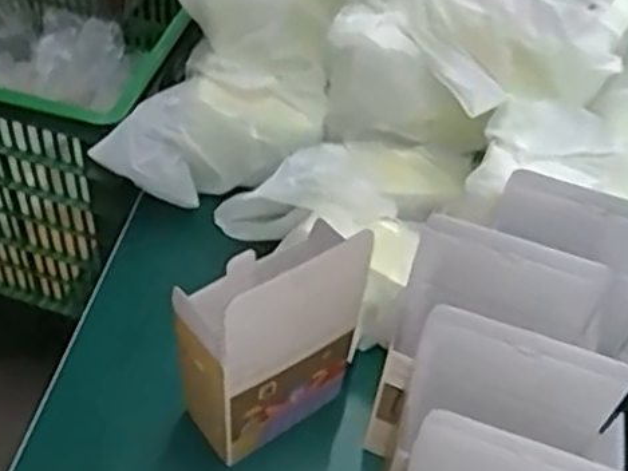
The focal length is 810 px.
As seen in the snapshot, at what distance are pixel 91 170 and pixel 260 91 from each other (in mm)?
213

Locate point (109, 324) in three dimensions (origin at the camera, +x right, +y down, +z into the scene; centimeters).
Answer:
(-18.9, 8.2, 73.7)

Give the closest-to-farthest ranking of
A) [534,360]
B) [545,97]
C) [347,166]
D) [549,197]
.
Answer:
[534,360], [549,197], [545,97], [347,166]

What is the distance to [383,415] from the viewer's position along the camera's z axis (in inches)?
25.54

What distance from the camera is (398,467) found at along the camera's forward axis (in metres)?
0.549

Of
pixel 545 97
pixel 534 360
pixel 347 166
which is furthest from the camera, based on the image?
pixel 347 166

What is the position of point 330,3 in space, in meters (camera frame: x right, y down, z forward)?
(0.014, -0.214, 0.744)

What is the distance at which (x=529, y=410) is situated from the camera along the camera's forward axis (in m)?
0.565

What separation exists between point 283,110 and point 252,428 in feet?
1.026

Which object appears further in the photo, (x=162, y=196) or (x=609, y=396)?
(x=162, y=196)

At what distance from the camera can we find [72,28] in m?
1.209

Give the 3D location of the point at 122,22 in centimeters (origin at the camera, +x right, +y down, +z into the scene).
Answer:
(-30.4, -34.2, 124.9)

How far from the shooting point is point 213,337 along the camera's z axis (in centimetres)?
54.5

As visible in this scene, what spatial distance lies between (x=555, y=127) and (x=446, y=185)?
15.1cm

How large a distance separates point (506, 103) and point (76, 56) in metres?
0.770

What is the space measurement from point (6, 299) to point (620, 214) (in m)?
0.848

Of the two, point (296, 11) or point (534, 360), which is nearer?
point (534, 360)

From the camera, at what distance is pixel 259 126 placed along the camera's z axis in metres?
0.793

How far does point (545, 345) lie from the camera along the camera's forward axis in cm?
50.9

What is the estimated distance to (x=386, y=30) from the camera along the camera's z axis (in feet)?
2.316

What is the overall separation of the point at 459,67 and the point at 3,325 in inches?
30.68

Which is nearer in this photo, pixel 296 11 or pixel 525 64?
pixel 525 64

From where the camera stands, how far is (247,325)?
537 millimetres
